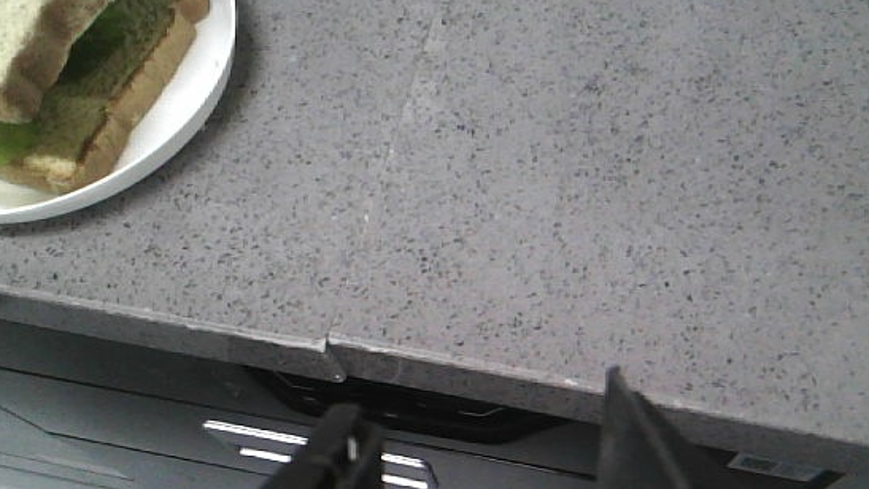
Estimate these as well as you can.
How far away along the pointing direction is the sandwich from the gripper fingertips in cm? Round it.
23 cm
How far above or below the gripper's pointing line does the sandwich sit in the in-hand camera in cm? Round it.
Up: 5 cm
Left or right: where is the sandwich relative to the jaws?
Left
